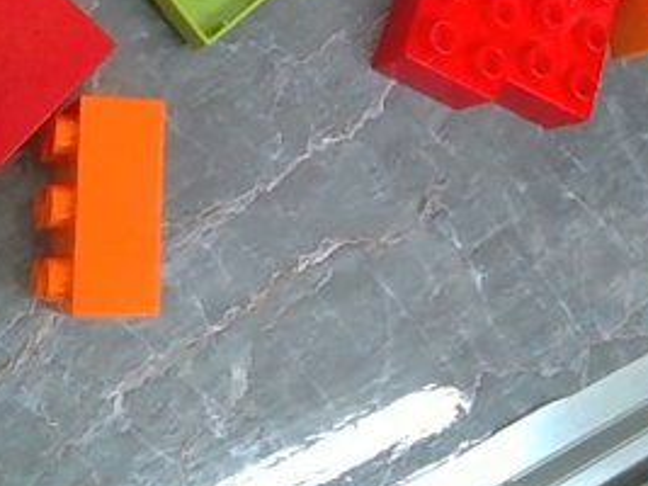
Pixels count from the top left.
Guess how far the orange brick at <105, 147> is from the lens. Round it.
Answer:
Close to 8 in.
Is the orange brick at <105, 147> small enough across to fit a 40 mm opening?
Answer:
yep
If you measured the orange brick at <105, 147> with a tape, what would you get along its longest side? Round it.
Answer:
2 in.
